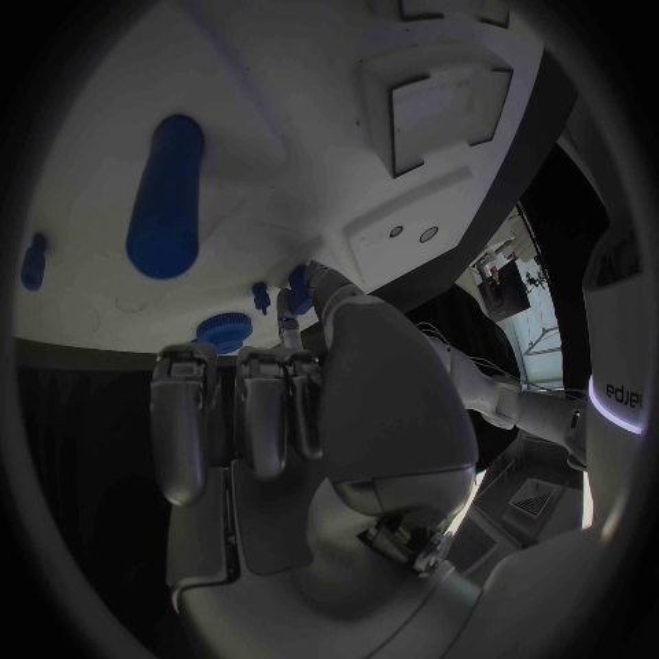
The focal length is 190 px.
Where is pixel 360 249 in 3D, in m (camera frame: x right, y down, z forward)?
(0.030, -0.054, 0.148)

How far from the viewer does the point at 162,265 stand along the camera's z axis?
3.0 cm

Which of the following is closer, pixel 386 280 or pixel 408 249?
pixel 408 249

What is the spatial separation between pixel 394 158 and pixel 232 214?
0.08m

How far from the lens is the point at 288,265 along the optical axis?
144 mm

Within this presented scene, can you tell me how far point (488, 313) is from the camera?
49.40 inches

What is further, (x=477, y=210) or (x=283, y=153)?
(x=477, y=210)

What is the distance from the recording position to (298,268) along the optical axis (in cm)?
14.8

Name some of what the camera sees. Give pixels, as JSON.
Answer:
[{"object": "blue cylinder", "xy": [165, 197]}]

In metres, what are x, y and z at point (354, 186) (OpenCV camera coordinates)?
(0.018, -0.069, 0.098)

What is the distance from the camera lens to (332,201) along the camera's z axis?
0.10 meters

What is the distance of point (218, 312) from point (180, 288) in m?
0.05

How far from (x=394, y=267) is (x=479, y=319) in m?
1.46

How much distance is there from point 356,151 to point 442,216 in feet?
0.38

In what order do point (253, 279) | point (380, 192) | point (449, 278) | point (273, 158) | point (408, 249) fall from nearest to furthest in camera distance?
point (273, 158) → point (380, 192) → point (253, 279) → point (408, 249) → point (449, 278)

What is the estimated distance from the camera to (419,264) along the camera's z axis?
0.24 metres

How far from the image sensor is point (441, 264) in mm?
291

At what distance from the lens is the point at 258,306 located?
152 millimetres
